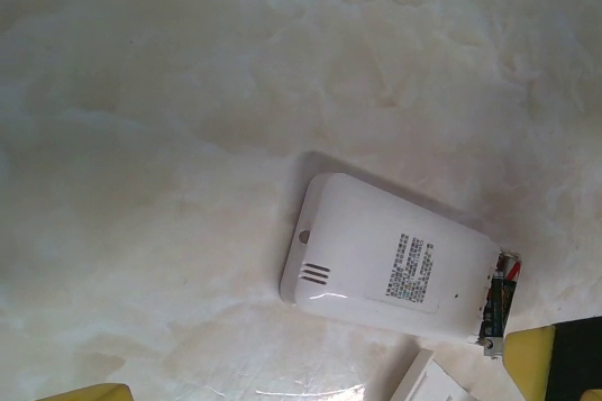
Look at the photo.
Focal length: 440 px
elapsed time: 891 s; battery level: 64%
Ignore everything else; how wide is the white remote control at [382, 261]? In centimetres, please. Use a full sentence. To fit around the white remote control at [382, 261], the fingers should spread 5.2 cm.
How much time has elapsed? 891 seconds
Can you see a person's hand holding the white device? No, the device is lying on the surface with no hand in view.
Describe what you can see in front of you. A white plastic device with rounded corners lies on a pale, marbled surface, with a printed label and a few slots on its upward side. A battery and a bit of red show at its open end, and another white piece lies near the bottom edge. Yellow parts, probably your gripper's fingers, reach in at the lower corners, one of them with black on it.
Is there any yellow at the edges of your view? Yes, there is yellow in both lower corners.
